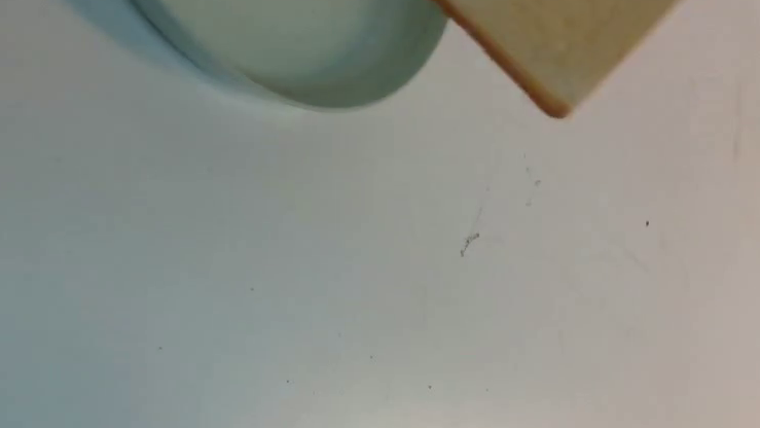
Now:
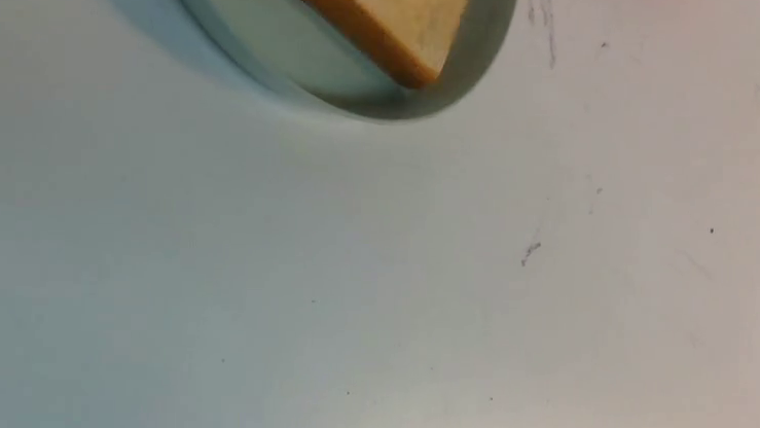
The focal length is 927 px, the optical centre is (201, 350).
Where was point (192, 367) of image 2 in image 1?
[131, 357]
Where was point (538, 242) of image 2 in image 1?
[478, 233]
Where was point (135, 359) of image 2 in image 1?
[71, 348]
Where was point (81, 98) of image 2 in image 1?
[14, 80]
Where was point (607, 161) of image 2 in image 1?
[545, 153]
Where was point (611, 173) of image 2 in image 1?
[549, 166]
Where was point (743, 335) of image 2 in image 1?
[676, 327]
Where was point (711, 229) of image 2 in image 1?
[646, 223]
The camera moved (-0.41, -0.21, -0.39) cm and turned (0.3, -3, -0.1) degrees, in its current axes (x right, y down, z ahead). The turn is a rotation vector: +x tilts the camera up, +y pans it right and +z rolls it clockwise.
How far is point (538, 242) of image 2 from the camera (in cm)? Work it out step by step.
Match in image 1: (478, 233)
Lens distortion: small
Without the rotation = (478, 233) rotated by (-0.3, 3, 0.1) degrees = (532, 236)
Shift in x = 532 − 538 = -6 px, too small to triangulate
Depth ≈ 39.6 cm
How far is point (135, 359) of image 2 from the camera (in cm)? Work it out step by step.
Match in image 1: (71, 348)
Lens distortion: small
Without the rotation = (71, 348) rotated by (-0.3, 3, 0.1) degrees = (120, 353)
Shift in x = 120 − 135 = -15 px
Pixels from centre = 120 − 201 = -81 px
Depth = (focal length × move right − pixels from centre × move ahead) / shift = (927 × (-0.41) − (-81) × (-0.39)) / (-15) = (-380.07 − 31.59) / (-15) = -411.66 / (-15) = 27.4 cm
